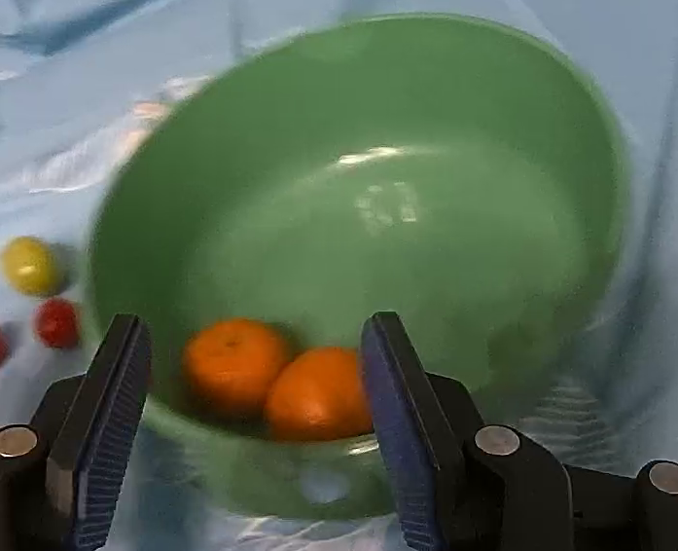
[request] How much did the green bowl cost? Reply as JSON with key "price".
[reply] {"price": "can't tell from the photo"}
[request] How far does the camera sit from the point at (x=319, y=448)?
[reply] 149 mm
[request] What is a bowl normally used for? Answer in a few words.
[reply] Holding food or other items
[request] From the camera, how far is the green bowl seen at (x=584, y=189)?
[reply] 218 mm
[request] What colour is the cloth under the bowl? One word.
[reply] Blue
